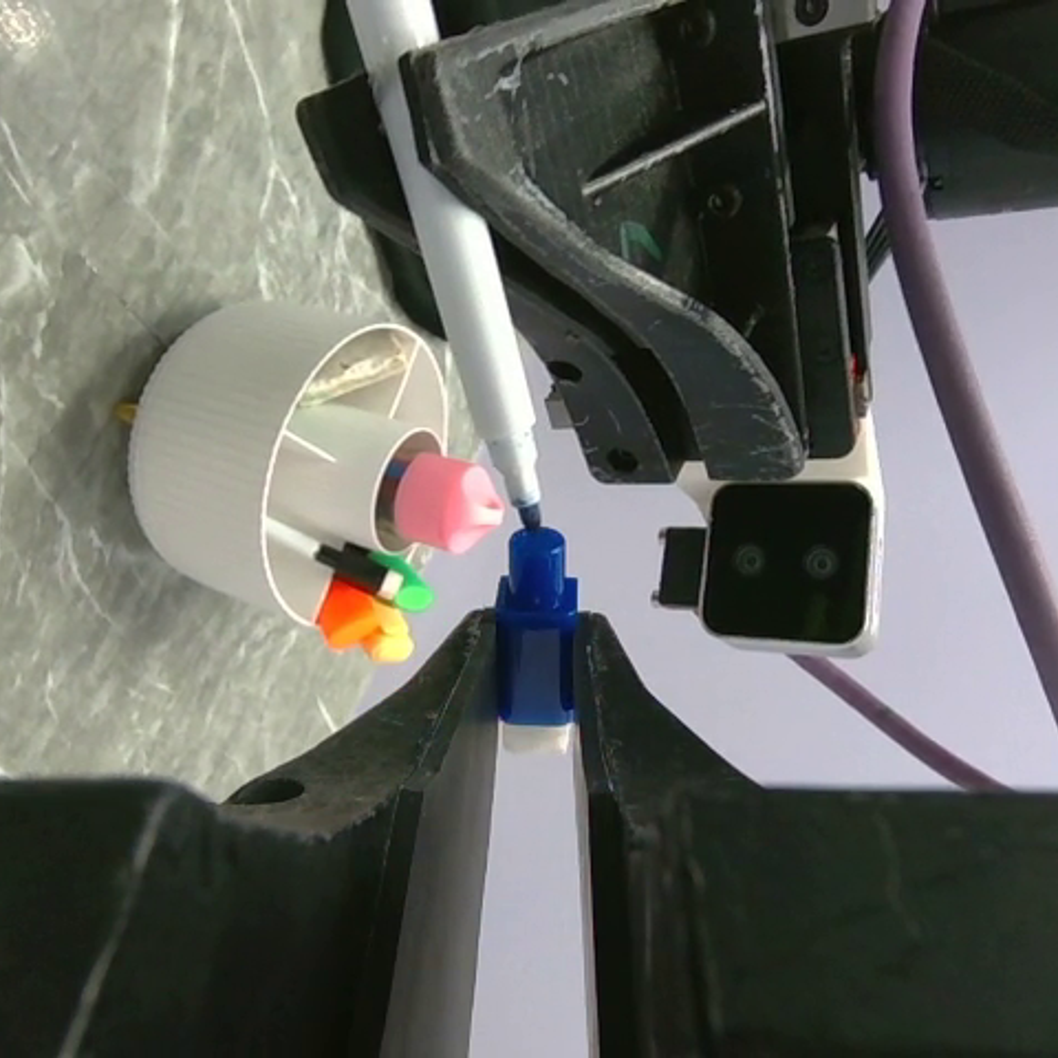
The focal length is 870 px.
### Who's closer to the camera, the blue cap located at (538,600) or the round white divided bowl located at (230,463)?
The blue cap.

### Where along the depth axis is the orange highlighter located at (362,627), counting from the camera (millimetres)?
406 mm.

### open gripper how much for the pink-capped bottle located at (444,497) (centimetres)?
5.0 cm.

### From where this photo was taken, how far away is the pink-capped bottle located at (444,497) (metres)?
0.385 m.

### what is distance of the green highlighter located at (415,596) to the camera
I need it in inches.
16.9 in.

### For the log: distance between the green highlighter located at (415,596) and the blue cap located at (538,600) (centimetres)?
30.2 cm.

